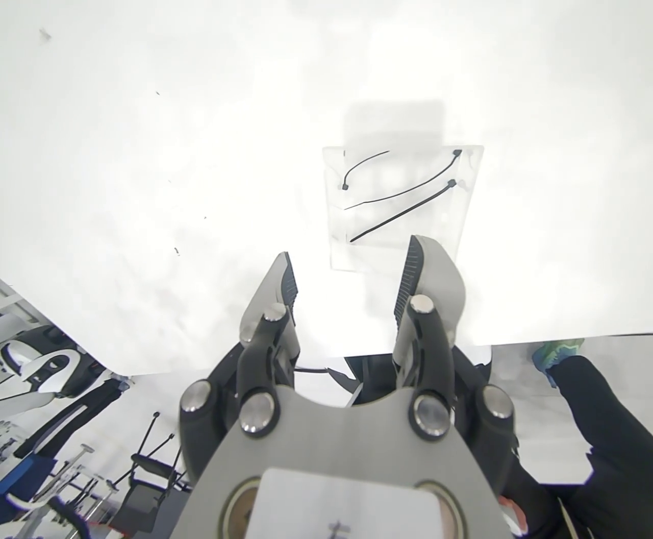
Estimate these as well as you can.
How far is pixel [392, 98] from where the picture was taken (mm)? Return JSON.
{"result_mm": 155}
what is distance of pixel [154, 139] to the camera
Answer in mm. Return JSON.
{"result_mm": 214}
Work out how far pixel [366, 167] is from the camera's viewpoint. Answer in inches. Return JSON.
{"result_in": 7.1}
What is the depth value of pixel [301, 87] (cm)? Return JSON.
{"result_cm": 16.5}
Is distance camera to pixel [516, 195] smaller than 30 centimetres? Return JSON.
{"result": true}
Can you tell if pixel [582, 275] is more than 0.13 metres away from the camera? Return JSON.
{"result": true}
